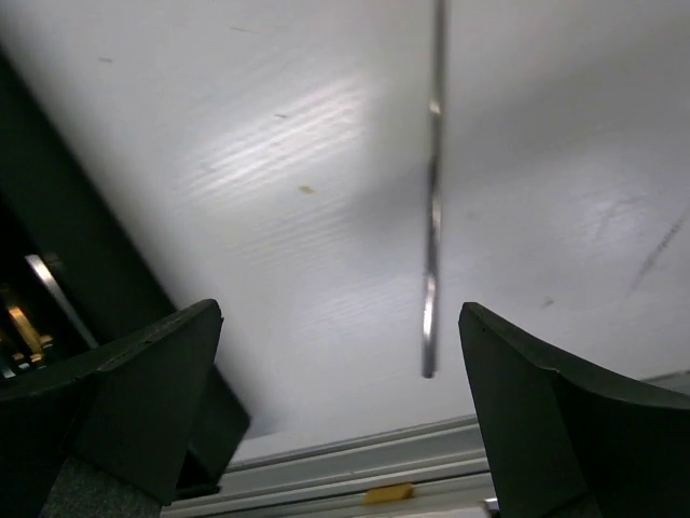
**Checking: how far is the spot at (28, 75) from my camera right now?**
Approximately 9.1 inches

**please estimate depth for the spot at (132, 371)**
Approximately 3.6 inches

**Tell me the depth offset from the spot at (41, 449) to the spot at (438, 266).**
Approximately 6.2 inches

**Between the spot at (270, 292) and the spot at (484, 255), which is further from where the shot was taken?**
The spot at (270, 292)

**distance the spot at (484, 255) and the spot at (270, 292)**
Approximately 4.9 inches

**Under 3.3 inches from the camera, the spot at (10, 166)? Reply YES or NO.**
NO

